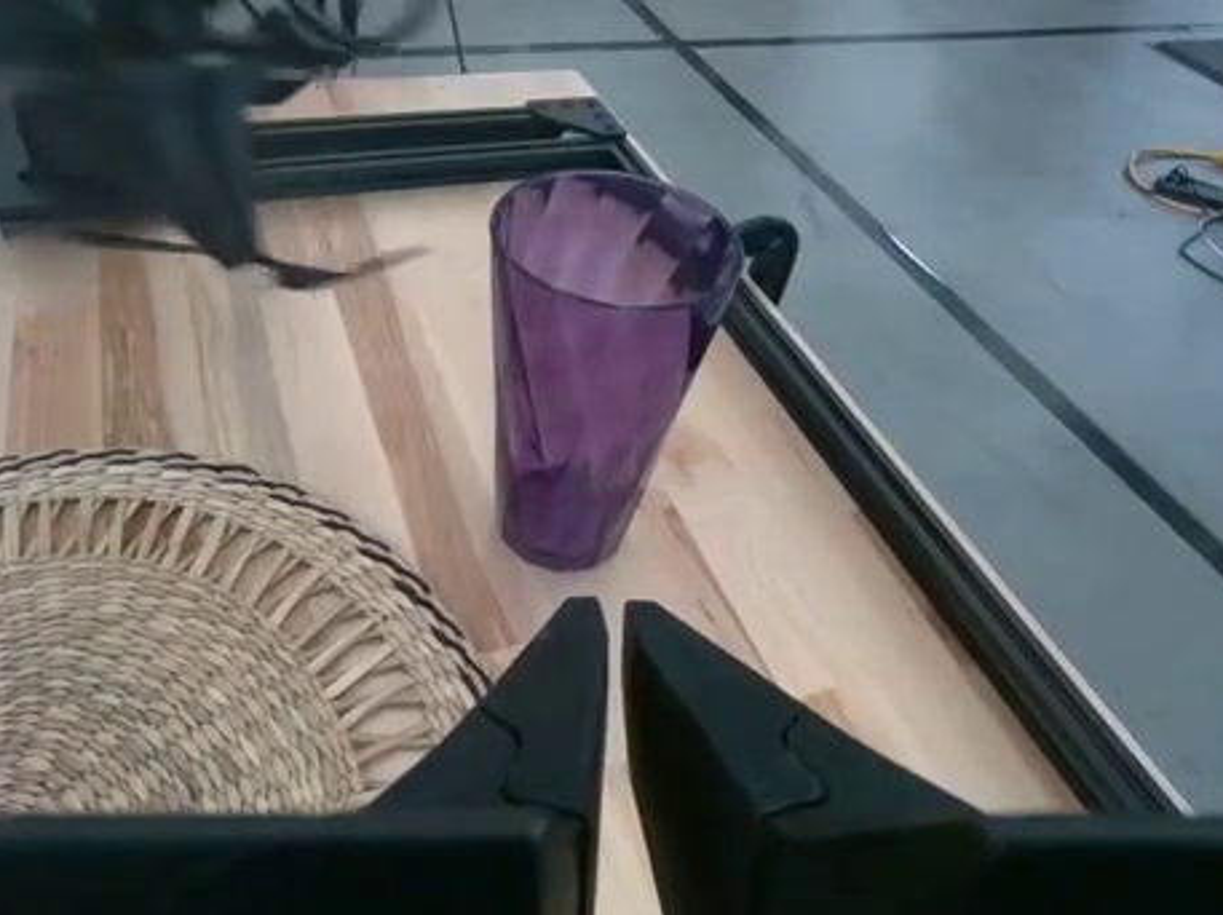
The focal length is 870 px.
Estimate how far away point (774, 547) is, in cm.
41.3
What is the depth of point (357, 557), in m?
0.38
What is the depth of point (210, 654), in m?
0.34
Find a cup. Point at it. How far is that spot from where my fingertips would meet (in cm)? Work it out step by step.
Where the fingertips would meet: at (616, 636), depth ≈ 10.9 cm
Cup: at (616, 250), depth ≈ 33.9 cm
Forward = object depth - fingertip depth = 33.9 - 10.9 = 23.0 cm
Right of the fingertips ≈ 2.2 cm
Down from the fingertips ≈ -11.2 cm
Total distance = √(forward² + right² + down²) = √(23.0² + 2.2² + (-11.2)²) = 25.7 cm
